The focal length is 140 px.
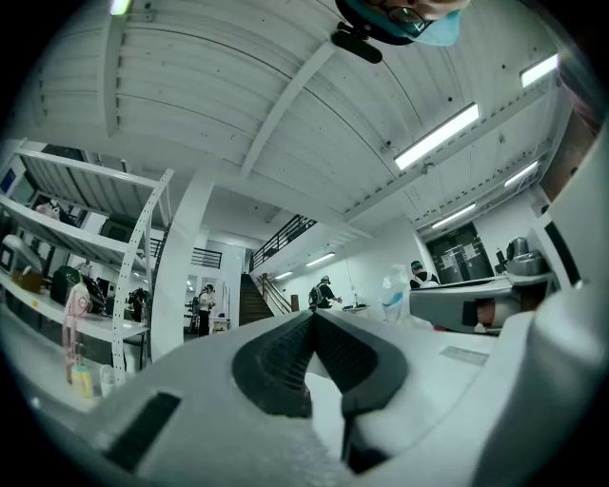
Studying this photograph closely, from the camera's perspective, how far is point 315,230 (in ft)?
11.476

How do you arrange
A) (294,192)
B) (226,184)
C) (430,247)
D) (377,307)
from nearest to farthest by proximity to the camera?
(226,184)
(294,192)
(377,307)
(430,247)

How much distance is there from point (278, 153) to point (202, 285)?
242.87 inches

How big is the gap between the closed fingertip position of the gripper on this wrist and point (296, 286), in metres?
5.608

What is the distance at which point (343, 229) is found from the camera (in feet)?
9.936

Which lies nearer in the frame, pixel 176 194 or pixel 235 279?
pixel 176 194

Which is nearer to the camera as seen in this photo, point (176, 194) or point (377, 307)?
point (176, 194)

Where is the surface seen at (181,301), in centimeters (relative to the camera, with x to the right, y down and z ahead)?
(-101.9, 49.3, 88.7)

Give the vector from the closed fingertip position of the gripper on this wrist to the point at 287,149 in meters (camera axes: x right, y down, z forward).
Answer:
(-0.246, -1.157, 1.446)

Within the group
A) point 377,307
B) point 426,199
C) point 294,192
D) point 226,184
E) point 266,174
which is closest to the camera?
point 226,184

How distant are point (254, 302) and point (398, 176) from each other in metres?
4.963

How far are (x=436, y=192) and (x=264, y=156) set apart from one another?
3388mm

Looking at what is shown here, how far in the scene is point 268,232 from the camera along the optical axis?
7.524 m

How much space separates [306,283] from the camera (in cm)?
507.0

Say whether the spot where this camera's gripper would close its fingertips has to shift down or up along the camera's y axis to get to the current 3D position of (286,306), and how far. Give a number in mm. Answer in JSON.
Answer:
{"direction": "down", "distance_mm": 1830}

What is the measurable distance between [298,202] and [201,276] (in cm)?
574.2

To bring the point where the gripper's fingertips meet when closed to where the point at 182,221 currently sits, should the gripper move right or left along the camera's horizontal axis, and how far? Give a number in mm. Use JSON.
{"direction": "left", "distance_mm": 1089}

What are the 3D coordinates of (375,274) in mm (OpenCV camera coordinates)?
(1689, 834, 3342)

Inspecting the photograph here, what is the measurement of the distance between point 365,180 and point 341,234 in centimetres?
177.4

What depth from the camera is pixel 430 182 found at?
2.121 m

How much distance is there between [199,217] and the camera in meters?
1.199

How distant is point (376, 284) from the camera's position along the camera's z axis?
325.5 centimetres

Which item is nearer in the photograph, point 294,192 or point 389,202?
point 294,192

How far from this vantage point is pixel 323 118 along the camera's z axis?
1243mm

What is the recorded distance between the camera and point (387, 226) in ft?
10.982

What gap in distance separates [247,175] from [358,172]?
5.056 ft

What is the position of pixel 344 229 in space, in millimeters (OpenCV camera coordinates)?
(795, -242, 2995)
